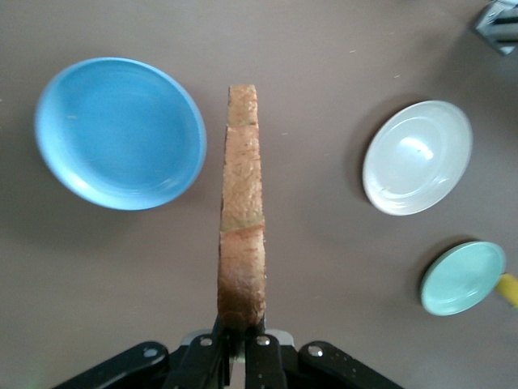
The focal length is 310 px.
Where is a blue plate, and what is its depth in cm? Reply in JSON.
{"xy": [121, 137], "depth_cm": 41.7}
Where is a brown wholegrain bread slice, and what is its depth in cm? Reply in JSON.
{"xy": [241, 277], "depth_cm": 12.1}
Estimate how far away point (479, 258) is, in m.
0.680
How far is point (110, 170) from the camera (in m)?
0.431
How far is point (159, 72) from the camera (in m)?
0.379
